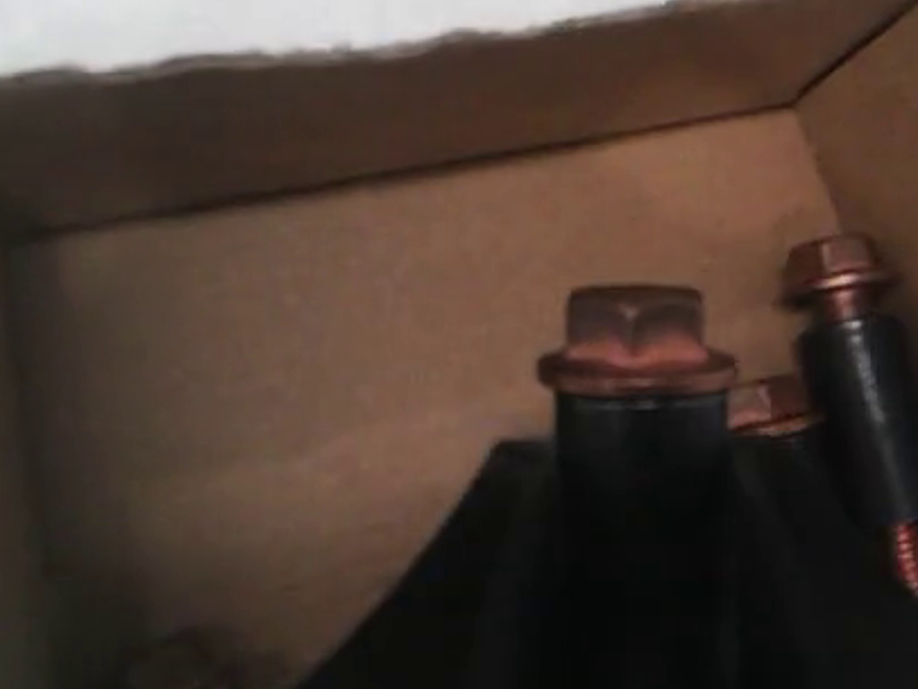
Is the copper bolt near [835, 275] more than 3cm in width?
No.

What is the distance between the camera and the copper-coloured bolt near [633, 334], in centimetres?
10.4cm.

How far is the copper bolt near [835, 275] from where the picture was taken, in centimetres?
18.7cm.

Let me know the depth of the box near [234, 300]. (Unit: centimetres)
16.8cm.

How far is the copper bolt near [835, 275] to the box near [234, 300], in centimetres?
9.5cm.

